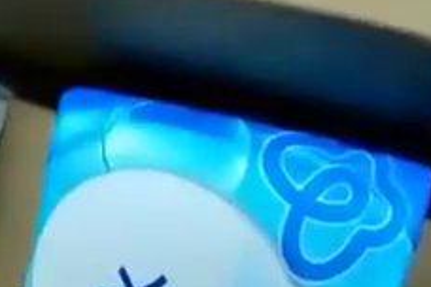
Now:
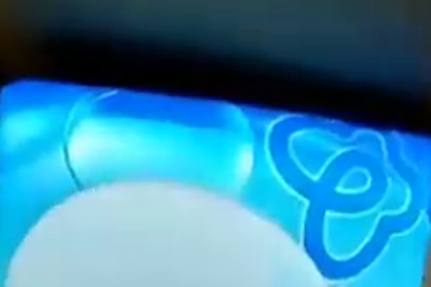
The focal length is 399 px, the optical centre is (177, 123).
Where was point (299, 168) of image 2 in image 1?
[286, 178]
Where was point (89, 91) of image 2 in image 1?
[129, 100]
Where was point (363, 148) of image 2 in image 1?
[351, 166]
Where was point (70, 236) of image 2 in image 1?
[91, 206]
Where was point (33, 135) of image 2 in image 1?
[80, 129]
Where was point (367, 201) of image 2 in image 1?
[346, 213]
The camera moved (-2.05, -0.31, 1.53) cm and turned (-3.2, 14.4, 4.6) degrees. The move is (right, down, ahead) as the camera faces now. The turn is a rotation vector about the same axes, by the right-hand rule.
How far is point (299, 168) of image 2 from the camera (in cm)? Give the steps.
In image 1: (286, 178)
Lens distortion: small
Corrected for the turn = (286, 178) rotated by (3.2, -14.4, -4.6) degrees = (186, 149)
Shift in x = 186 − 299 = -113 px
Pixels from centre = 186 − 177 = 9 px
Depth = (focal length × move right − pixels from centre × move ahead) ÷ shift = (399 × (-2.05) − 9 × 1.53) ÷ (-113) = (-817.95 − 13.77) ÷ (-113) = -831.72 ÷ (-113) = 7.4 cm
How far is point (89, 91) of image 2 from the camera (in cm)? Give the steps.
In image 1: (129, 100)
Lens distortion: small
Corrected for the turn = (129, 100) rotated by (3.2, -14.4, -4.6) degrees = (19, 84)
Shift in x = 19 − 89 = -70 px
Pixels from centre = 19 − 177 = -158 px
Depth = (focal length × move right − pixels from centre × move ahead) ÷ shift = (399 × (-2.05) − (-158) × 1.53) ÷ (-70) = (-817.95 − (-241.74)) ÷ (-70) = -576.21 ÷ (-70) = 8.2 cm
